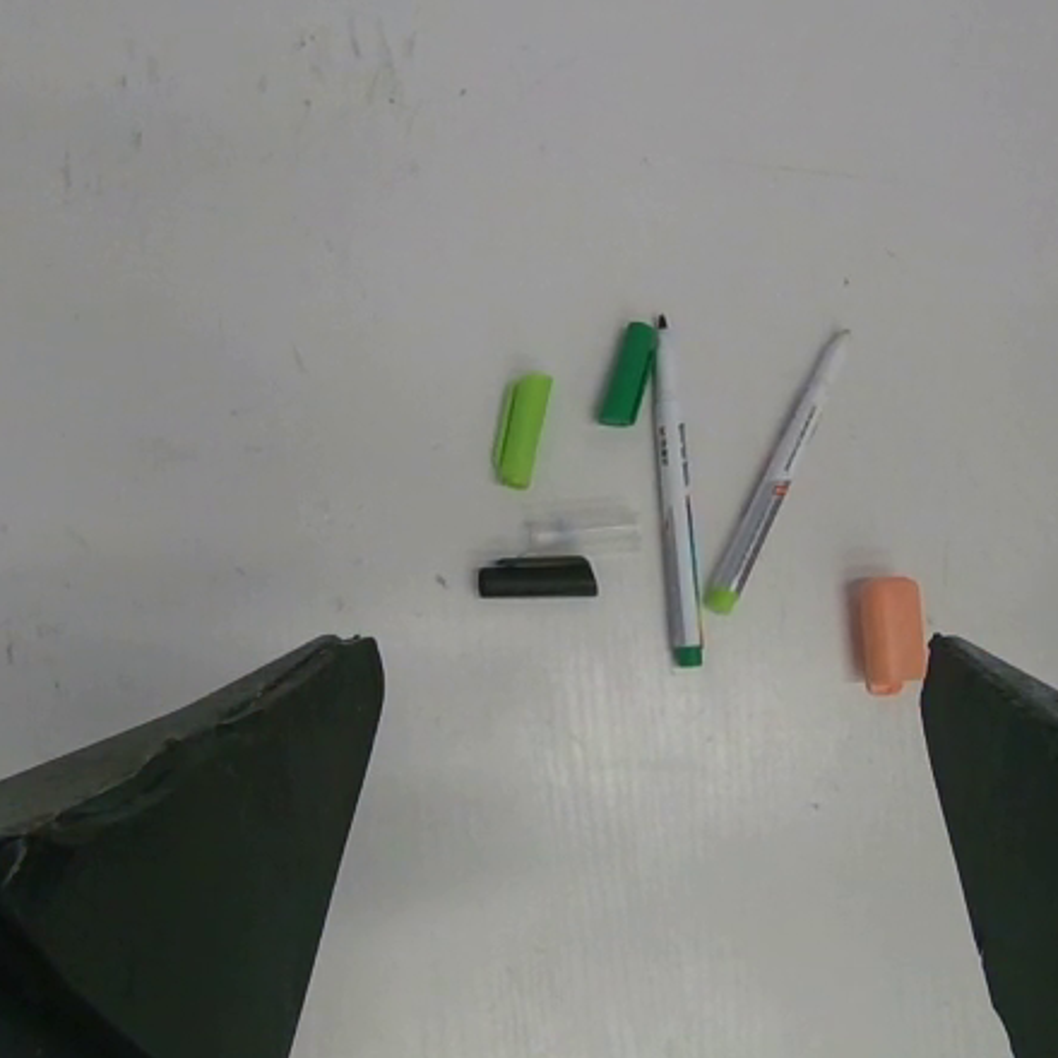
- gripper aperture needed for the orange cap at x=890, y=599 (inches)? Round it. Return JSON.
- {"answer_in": 1}
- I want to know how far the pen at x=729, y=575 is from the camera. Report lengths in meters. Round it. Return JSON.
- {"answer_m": 0.35}
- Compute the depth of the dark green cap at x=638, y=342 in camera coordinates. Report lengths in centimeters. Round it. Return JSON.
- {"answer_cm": 35}
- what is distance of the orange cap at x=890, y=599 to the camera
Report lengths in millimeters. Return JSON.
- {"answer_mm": 358}
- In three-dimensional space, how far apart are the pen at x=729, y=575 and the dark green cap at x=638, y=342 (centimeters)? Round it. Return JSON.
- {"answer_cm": 9}
